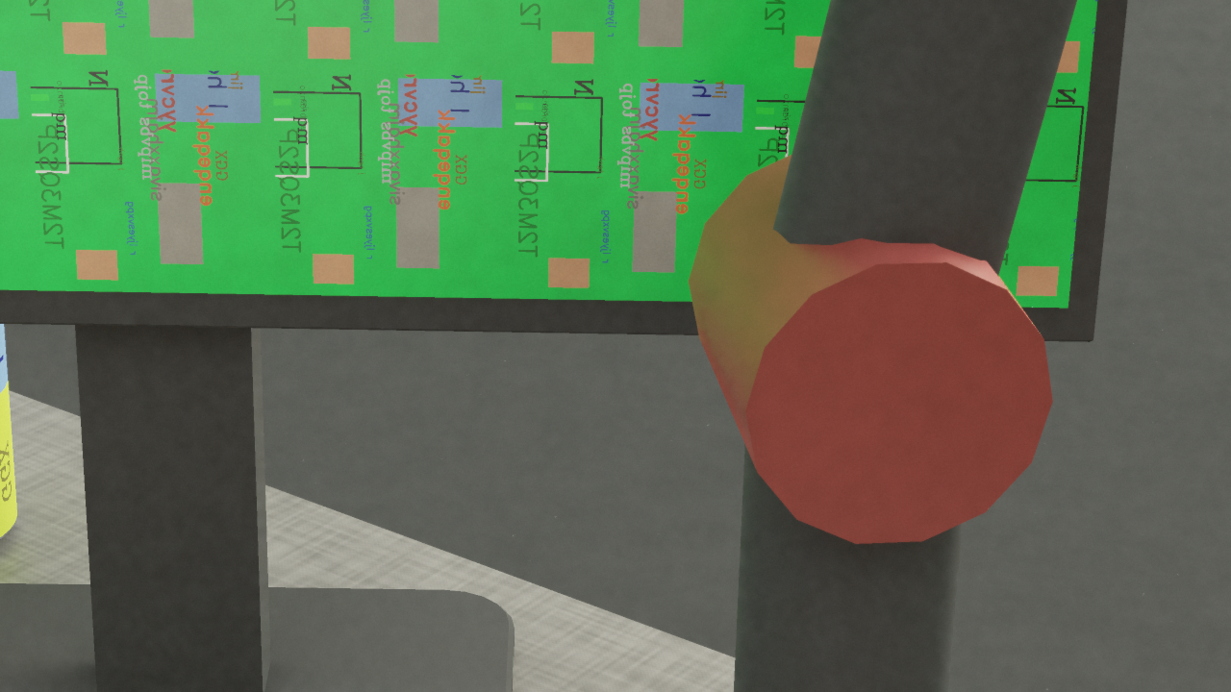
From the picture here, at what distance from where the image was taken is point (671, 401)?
266.5cm

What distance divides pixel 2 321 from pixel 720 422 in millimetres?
1796

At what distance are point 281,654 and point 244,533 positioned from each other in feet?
0.226

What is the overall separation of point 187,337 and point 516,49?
0.143 meters

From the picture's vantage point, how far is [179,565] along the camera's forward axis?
2.949 ft

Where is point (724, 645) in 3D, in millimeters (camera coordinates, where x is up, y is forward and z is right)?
(-242, 2234, 88)

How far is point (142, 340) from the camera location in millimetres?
867

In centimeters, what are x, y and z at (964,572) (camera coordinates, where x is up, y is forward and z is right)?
(-19.3, 235.9, 29.8)

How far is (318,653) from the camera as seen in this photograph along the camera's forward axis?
3.111 ft

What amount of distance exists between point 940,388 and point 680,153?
0.554 ft

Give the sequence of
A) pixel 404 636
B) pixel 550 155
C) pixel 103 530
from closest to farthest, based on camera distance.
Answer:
pixel 550 155 → pixel 103 530 → pixel 404 636

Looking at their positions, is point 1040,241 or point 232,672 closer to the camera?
point 1040,241

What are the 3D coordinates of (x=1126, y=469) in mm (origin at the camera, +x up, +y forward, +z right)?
(-114, 2550, 472)

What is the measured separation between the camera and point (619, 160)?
2.736 feet

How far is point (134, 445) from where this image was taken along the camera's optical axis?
2.891 feet

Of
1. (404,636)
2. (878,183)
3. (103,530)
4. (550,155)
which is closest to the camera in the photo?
(878,183)

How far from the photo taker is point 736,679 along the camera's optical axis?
766 millimetres

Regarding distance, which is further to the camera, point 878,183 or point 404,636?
point 404,636

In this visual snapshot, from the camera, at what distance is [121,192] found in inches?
32.92

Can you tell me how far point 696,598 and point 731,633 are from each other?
0.065 meters

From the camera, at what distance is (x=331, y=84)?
82.3cm

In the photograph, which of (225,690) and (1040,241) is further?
(225,690)

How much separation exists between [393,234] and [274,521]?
0.812 feet
